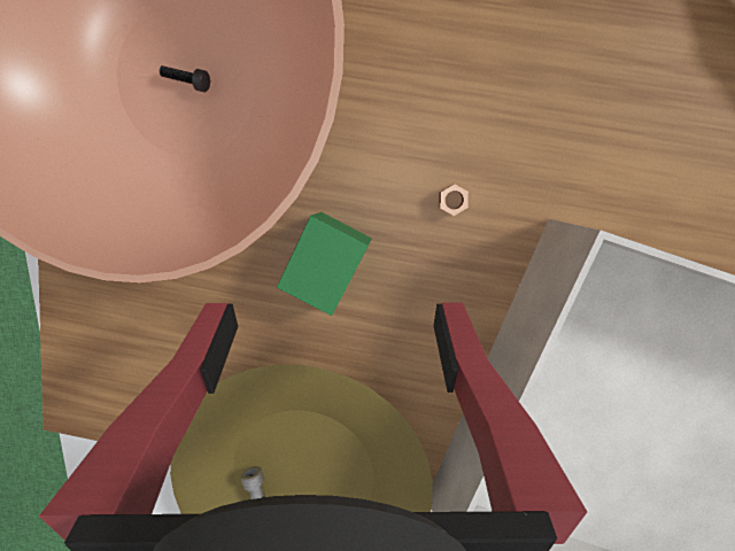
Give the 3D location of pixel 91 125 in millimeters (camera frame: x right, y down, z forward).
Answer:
(-134, -73, 192)

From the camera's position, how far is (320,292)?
0.601 ft

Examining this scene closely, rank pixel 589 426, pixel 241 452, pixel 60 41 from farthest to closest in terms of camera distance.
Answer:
1. pixel 241 452
2. pixel 589 426
3. pixel 60 41

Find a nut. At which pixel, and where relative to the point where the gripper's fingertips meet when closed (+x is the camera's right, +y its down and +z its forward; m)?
[462,204], offset (0.057, -0.049, 0.038)

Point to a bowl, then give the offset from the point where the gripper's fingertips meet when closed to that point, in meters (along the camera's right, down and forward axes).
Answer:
(153, 140), offset (-0.094, -0.082, 0.046)

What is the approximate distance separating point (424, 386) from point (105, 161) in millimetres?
199

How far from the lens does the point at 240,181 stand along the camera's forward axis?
0.190 metres

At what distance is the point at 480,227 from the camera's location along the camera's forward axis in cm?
19.7

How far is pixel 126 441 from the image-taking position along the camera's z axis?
0.100 m

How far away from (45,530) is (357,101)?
1.783 metres

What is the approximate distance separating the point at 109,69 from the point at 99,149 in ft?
0.126

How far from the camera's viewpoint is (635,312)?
0.644ft

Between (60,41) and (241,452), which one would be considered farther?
(241,452)

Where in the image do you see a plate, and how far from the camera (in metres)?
(299,442), 0.228 metres

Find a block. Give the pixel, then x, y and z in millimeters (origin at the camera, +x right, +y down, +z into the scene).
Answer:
[323,262], at (-20, -6, 180)

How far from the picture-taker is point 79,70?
187mm

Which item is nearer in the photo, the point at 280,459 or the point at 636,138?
the point at 636,138

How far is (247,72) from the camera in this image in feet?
0.610

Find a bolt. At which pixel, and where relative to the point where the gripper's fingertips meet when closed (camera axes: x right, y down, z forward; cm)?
[194,79], offset (-6.6, -10.4, 2.9)

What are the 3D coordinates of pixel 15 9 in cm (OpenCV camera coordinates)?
(-15.0, -11.3, 16.9)

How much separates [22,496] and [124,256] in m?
1.659

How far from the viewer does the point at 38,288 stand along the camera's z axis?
0.225 metres
